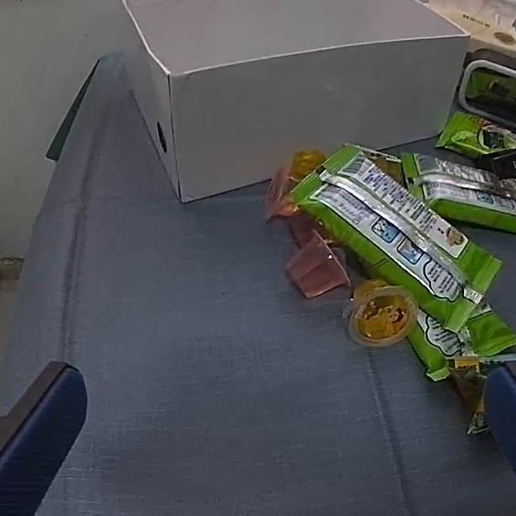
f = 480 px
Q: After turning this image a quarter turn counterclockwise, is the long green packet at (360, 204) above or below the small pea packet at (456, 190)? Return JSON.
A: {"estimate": "below"}
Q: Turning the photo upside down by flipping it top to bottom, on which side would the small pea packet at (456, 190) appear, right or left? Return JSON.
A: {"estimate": "right"}
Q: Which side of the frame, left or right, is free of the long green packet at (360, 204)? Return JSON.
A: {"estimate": "left"}
